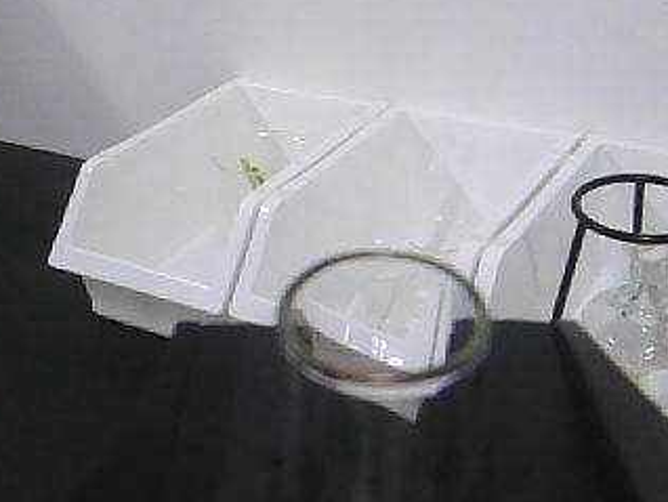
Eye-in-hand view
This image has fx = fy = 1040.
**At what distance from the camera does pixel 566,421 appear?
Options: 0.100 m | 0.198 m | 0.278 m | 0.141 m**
0.100 m

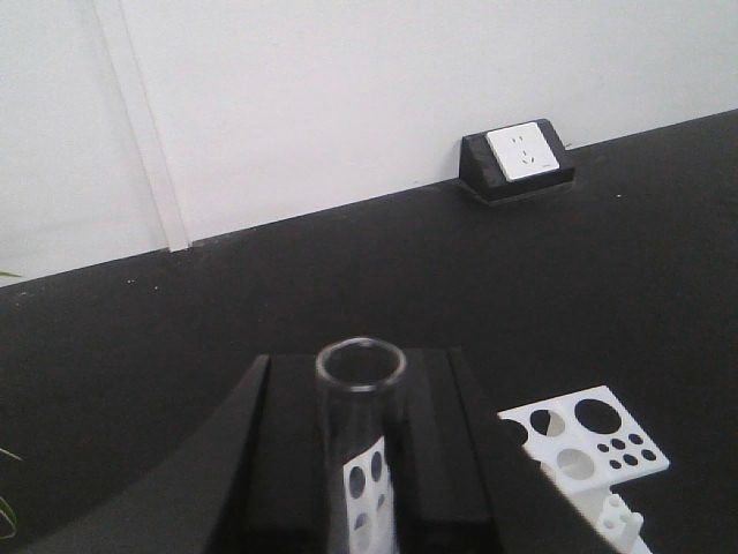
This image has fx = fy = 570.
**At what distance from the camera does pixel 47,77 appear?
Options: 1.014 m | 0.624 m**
0.624 m

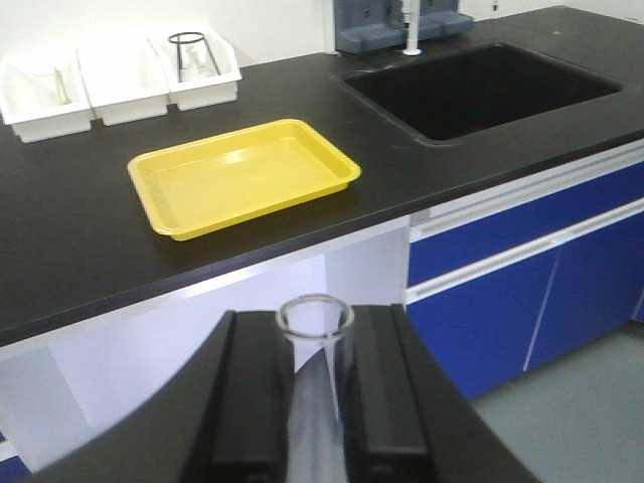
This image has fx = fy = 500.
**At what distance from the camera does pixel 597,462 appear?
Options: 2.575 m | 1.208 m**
1.208 m

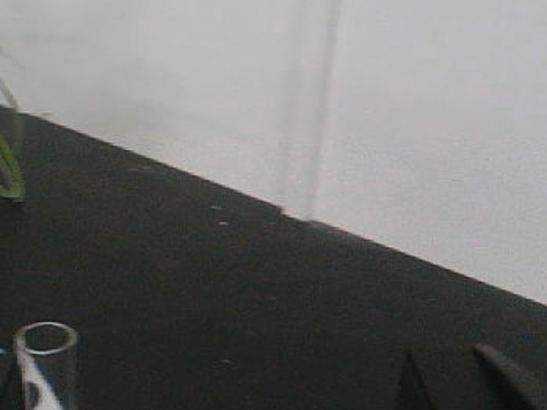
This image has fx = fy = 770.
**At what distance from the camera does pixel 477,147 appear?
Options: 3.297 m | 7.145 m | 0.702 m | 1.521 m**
0.702 m

